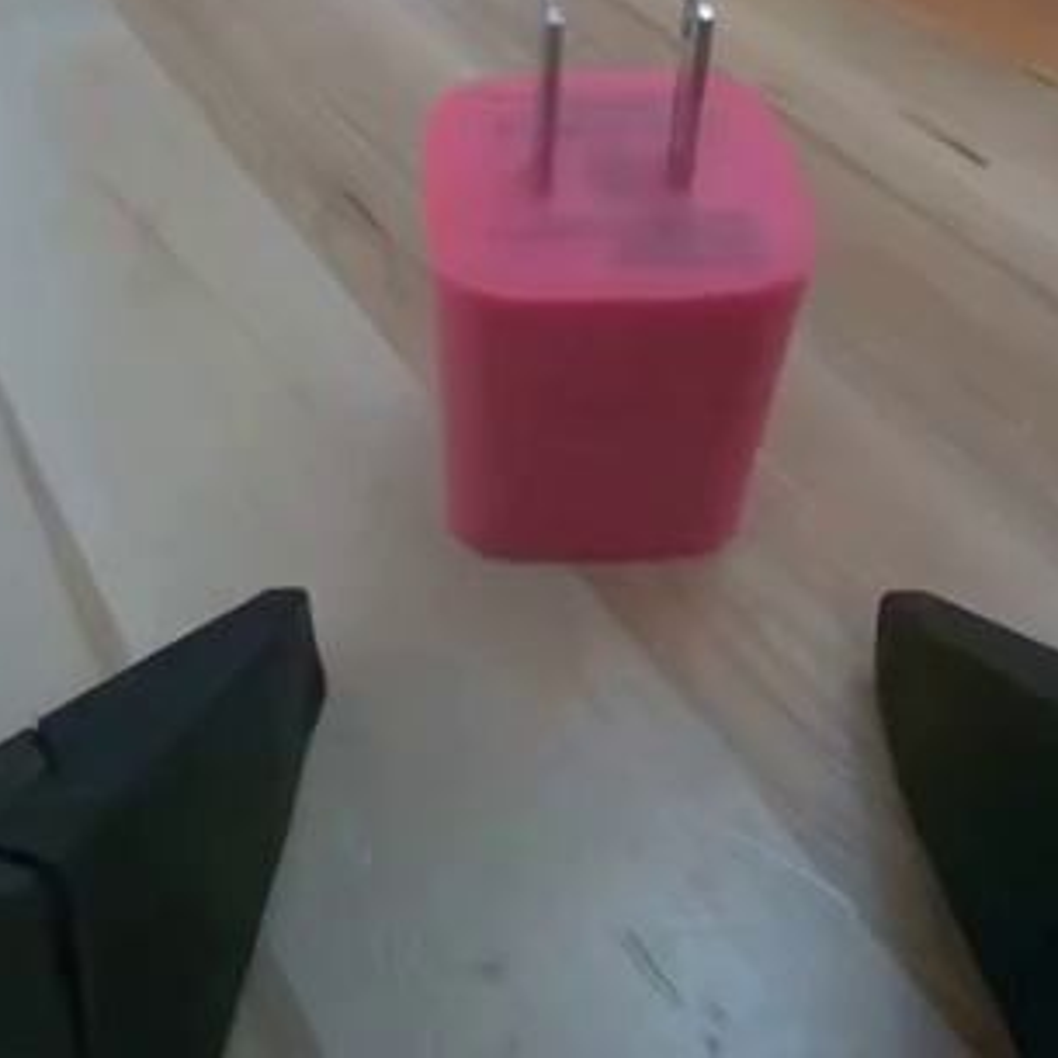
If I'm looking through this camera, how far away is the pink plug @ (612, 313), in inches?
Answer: 3.5
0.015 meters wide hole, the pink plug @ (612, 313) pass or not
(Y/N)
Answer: N
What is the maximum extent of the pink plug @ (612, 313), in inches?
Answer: 1.8
